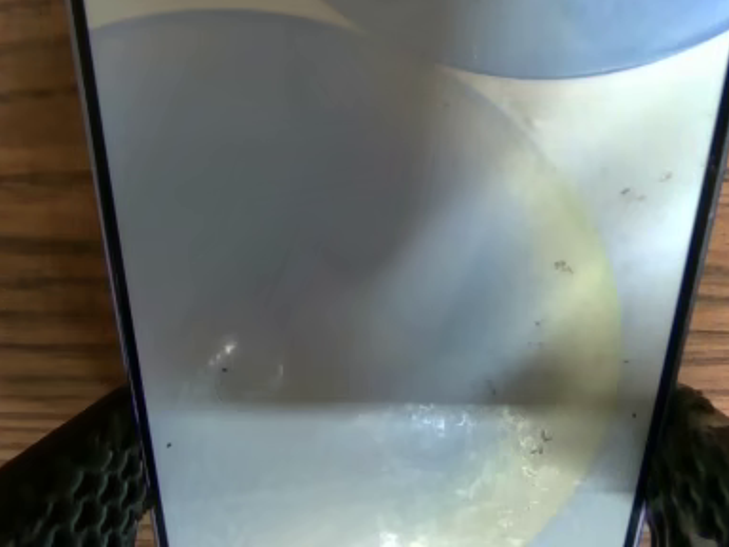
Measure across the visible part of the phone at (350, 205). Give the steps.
Physical size ≈ 7.4 cm
Endpoints: (99, 205), (712, 205)
Size in the image = 712 - 99 = 613 px
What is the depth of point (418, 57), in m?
0.066
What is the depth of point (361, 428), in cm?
8.5
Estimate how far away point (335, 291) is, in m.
0.077
